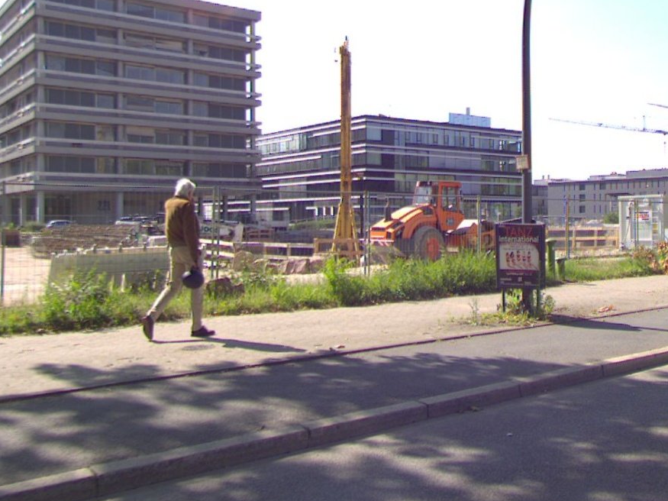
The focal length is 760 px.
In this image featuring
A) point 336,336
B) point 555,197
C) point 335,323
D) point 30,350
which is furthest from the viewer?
point 555,197

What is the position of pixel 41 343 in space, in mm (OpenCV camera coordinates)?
(-3249, 990, 9010)

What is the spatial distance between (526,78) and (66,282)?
7.20 meters

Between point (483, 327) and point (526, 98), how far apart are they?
340cm

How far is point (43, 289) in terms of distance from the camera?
1107cm

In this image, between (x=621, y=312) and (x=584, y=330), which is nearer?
(x=584, y=330)

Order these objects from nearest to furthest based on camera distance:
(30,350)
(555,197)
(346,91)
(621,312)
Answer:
(30,350) < (621,312) < (555,197) < (346,91)

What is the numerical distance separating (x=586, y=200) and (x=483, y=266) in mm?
6929

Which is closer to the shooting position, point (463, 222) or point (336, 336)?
point (336, 336)

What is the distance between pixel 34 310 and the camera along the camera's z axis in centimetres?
1078

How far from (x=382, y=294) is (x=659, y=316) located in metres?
4.72

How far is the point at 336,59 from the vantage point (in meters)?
67.4

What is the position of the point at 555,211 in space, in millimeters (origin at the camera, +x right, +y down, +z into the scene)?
(5810, -979, 19296)

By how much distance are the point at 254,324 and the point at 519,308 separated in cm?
385

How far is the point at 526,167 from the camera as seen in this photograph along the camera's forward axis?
10936 mm

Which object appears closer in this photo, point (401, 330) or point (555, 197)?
point (401, 330)

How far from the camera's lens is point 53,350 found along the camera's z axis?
28.1ft

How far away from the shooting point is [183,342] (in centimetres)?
901

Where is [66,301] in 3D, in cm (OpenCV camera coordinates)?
(-370, 67, 1115)

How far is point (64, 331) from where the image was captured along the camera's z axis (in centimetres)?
1008

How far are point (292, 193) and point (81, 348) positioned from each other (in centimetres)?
643

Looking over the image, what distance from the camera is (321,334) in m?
9.35

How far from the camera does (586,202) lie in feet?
66.1
